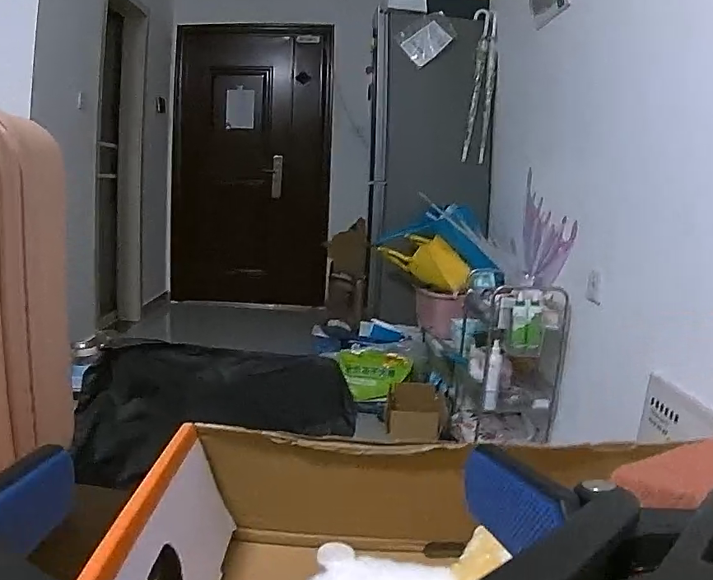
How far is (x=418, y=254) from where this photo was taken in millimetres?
2570

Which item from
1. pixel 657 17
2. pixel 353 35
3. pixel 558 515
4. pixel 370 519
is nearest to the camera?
pixel 558 515

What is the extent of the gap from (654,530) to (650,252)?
145.7cm

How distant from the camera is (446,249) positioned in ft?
8.239

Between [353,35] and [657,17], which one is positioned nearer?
[657,17]

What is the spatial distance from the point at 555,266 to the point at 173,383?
1.413m

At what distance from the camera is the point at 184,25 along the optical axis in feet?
13.879

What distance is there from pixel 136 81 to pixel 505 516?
390.6cm

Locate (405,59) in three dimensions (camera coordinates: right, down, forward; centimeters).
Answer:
(24.8, -106.5, 273.0)

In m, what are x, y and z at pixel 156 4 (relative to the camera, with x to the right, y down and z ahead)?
(-1.266, -1.895, 3.596)

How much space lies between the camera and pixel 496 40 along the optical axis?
270.8cm

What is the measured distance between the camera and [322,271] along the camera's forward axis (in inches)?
183.81

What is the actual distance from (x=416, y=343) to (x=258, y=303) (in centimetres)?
219.4

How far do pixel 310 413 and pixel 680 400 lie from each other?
784 millimetres

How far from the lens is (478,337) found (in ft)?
6.868

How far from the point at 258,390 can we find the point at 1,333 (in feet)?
2.610

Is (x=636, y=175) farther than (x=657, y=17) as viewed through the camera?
Yes

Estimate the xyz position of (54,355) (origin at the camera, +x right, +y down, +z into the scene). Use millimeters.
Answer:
(-164, 36, 308)

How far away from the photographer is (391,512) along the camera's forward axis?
0.310m

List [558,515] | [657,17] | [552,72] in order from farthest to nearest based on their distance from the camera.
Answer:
[552,72] → [657,17] → [558,515]

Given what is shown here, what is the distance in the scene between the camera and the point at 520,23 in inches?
93.04

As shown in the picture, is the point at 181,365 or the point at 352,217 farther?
the point at 352,217

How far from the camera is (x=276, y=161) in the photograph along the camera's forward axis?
447.1cm
